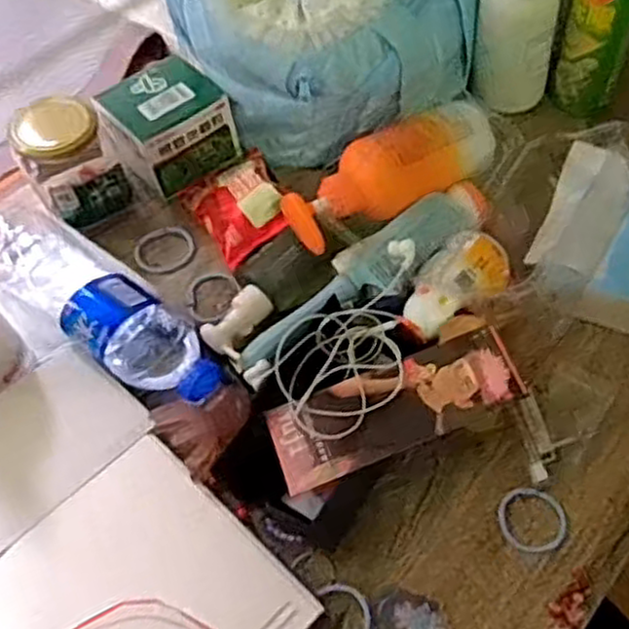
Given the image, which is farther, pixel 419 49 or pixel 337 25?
pixel 419 49

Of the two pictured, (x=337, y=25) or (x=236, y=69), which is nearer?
(x=337, y=25)

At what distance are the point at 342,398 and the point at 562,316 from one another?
0.651ft

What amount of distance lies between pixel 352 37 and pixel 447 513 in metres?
0.368

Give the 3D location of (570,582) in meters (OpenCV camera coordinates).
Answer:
(0.179, 0.187, 0.476)

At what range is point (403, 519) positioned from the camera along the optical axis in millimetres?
509

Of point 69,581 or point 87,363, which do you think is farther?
point 87,363

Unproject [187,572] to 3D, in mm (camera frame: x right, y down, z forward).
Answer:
(-78, 170, 504)

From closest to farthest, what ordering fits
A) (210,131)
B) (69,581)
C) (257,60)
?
(69,581)
(257,60)
(210,131)

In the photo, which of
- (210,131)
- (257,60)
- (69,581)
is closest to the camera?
(69,581)

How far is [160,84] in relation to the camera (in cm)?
64.9

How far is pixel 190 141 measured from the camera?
0.647 metres

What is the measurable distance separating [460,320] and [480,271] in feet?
0.146

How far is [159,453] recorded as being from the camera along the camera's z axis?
1.784 feet

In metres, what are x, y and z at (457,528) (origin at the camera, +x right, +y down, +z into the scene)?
(0.105, 0.153, 0.504)

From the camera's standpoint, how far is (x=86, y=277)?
63.3 cm

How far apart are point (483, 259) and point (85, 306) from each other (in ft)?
0.982

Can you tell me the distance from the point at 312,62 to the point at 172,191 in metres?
0.189

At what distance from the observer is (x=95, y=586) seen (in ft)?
1.651

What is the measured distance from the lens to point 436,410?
0.503 meters

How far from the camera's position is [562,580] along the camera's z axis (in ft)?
1.566

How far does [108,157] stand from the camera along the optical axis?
667 mm

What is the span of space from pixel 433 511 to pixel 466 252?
0.646 ft
